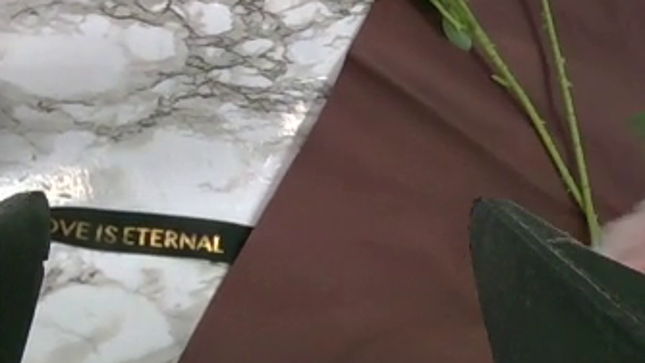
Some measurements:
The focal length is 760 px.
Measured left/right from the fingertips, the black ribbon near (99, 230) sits 0.101 m left.
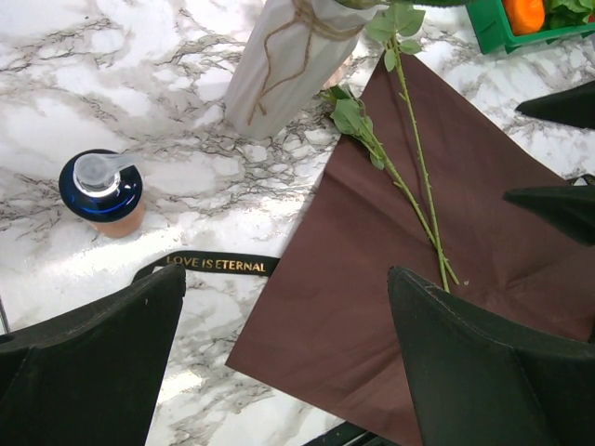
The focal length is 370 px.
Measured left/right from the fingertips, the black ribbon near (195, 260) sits 0.111 m left.
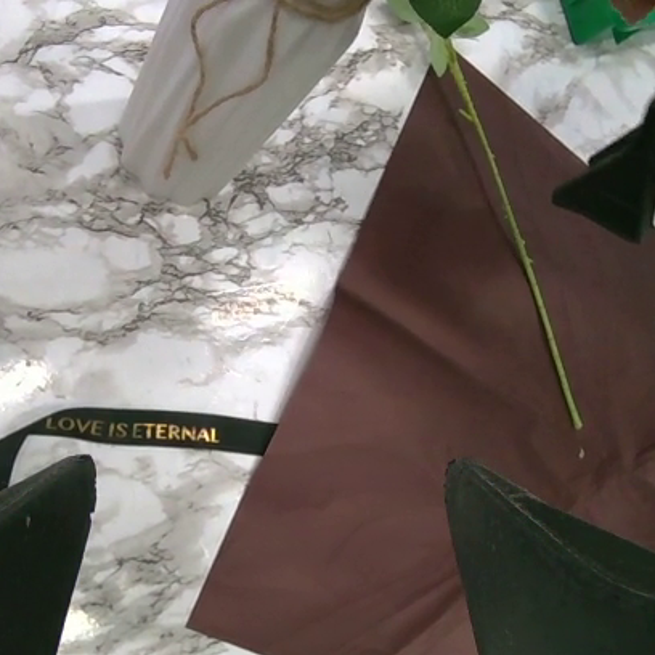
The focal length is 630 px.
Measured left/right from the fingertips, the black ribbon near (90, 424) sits 0.123 m left.
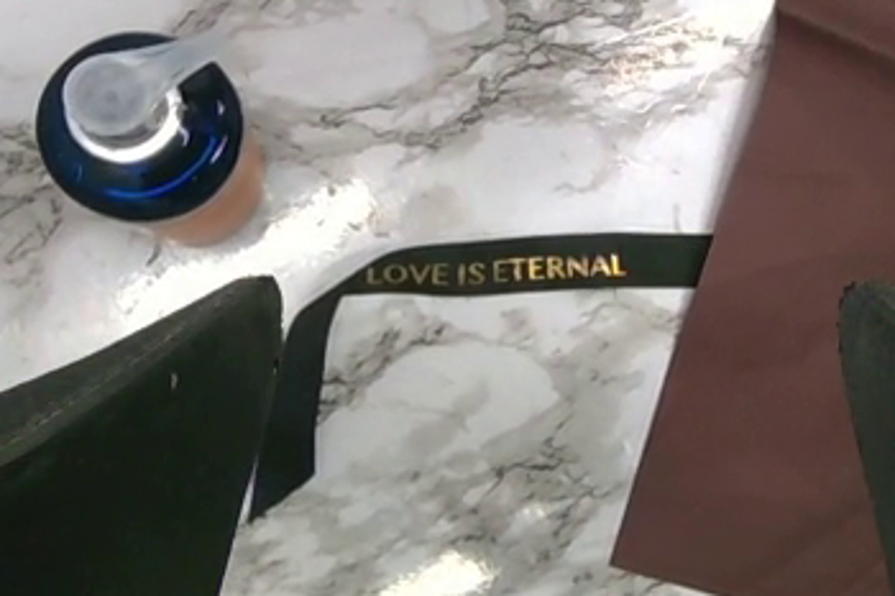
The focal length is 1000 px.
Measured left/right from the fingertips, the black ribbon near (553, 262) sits 0.013 m left.
